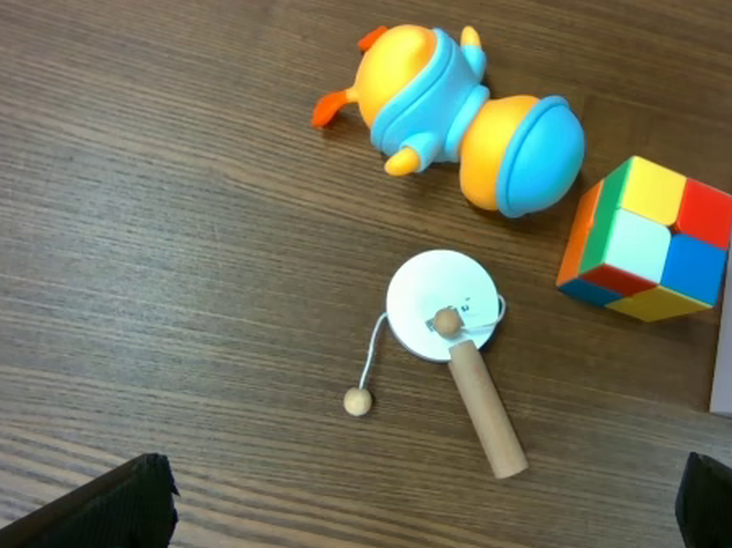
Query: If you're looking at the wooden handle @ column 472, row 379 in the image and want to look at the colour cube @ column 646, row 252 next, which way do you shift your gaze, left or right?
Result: Right
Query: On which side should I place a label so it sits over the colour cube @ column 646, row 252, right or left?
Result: Right
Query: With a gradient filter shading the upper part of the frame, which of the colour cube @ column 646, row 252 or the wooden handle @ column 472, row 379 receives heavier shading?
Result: The colour cube
